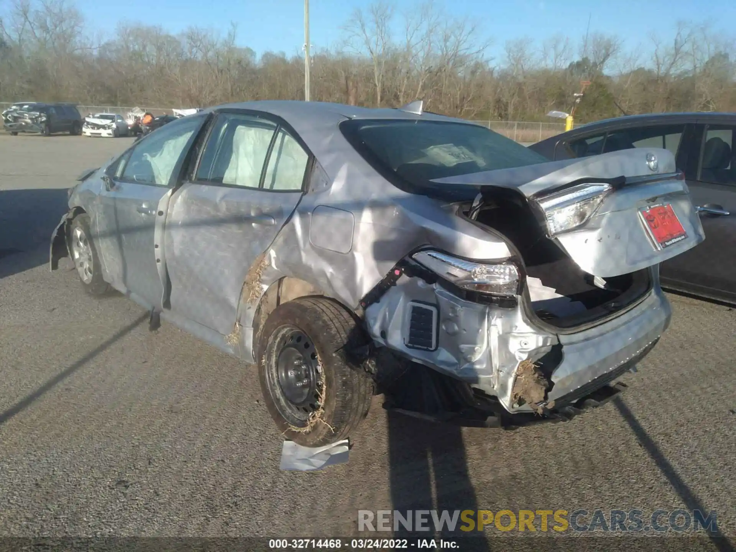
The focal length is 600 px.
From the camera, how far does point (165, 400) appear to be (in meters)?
3.72

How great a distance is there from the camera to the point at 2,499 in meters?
2.75

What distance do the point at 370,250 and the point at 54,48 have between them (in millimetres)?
73966

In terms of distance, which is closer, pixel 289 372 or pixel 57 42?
pixel 289 372

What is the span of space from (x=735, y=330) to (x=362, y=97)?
4389 centimetres

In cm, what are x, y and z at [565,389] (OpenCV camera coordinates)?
(86, 49, 261)

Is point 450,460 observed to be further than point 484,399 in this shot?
Yes

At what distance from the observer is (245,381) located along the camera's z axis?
157 inches

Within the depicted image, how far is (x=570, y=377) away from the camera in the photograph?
2.60 meters

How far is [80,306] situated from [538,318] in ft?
14.3

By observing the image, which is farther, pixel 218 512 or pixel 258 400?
pixel 258 400

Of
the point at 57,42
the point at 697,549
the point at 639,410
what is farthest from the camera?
the point at 57,42

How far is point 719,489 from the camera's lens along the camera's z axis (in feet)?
9.48

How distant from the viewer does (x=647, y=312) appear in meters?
3.12

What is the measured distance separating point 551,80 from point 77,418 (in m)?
55.4

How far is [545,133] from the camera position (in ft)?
119

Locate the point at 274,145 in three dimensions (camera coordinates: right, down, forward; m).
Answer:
(-0.54, -0.75, 3.46)

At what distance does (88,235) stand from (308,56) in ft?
74.9

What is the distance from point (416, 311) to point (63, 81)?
6939 cm

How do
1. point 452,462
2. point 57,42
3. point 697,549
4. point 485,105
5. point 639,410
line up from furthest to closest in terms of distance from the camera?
point 57,42 > point 485,105 > point 639,410 > point 452,462 > point 697,549

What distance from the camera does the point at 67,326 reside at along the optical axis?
16.1ft

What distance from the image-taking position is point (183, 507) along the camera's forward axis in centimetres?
273

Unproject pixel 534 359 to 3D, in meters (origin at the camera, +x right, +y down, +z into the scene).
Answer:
(0.69, 0.35, 2.50)
